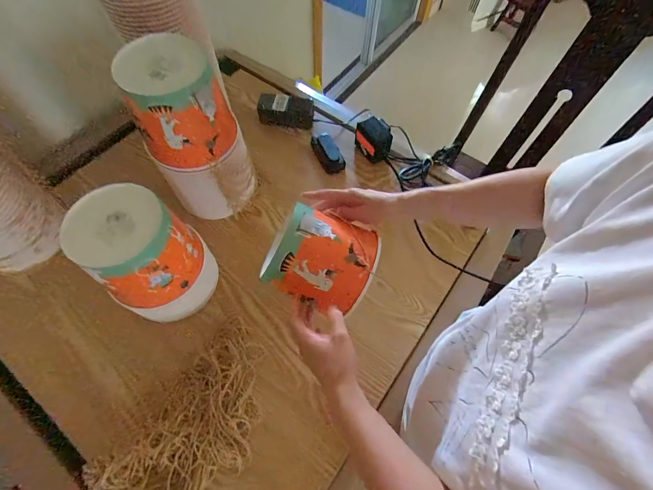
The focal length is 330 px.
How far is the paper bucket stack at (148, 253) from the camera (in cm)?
52.9
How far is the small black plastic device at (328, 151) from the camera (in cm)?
77.2
